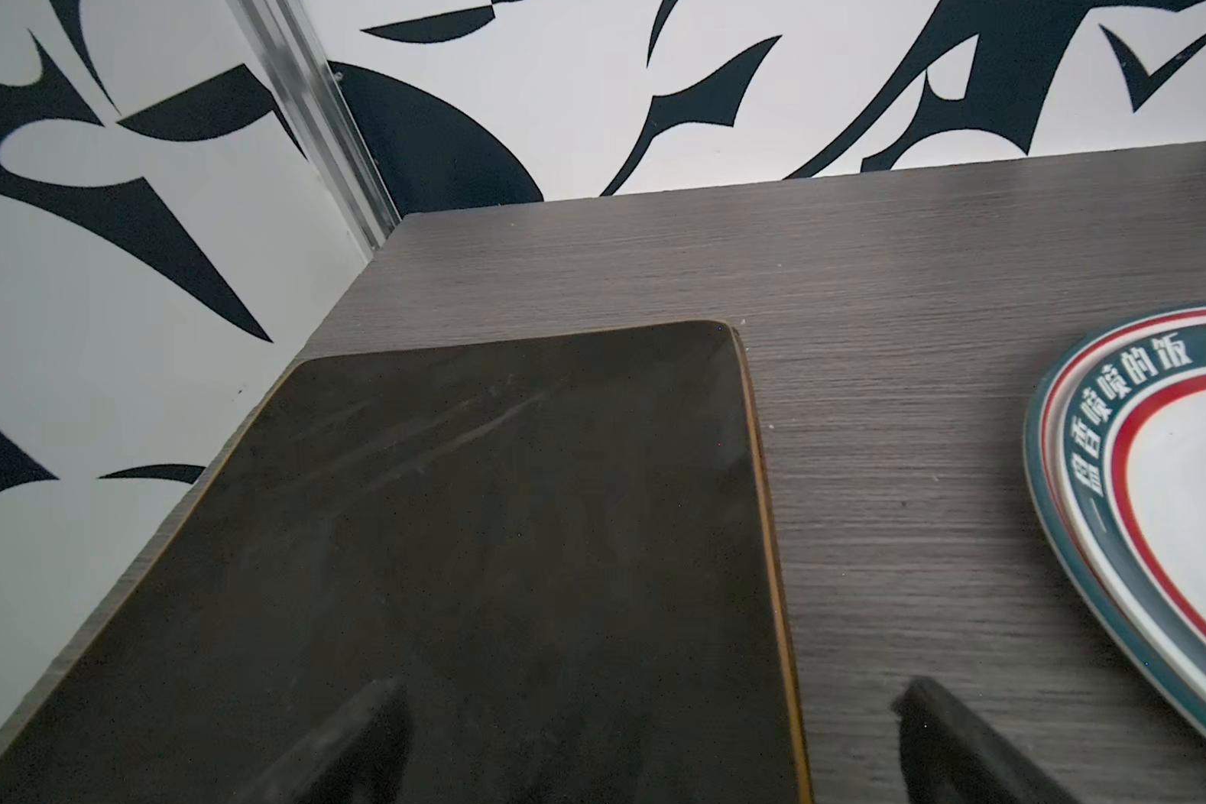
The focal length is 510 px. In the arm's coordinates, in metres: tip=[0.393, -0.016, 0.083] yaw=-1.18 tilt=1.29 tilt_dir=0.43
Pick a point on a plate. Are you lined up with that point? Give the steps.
Plate: pixel (1196, 419)
Going straight down, the gripper lands at: (658, 763)
Offset right in the image ≈ 0.199 m
Offset up in the image ≈ 0.103 m
Image right, in the arm's axes = (cos(yaw), sin(yaw)) = (cos(-1.18), sin(-1.18)) = (0.381, -0.925)
Image up, in the arm's axes = (-sin(yaw), cos(yaw)) = (0.925, 0.381)
Move = offset right × image right + offset up × image up = 0.199 × (0.381, -0.925) + 0.103 × (0.925, 0.381) = (0.171, -0.145) m
New position = tip + move = (0.393, -0.016) + (0.171, -0.145) = (0.564, -0.161) m
Distance to move = √(0.171² + (-0.145)²) = 0.224 m
Lined up (within 0.02 m)? 0.224 ≥ 0.02, so no
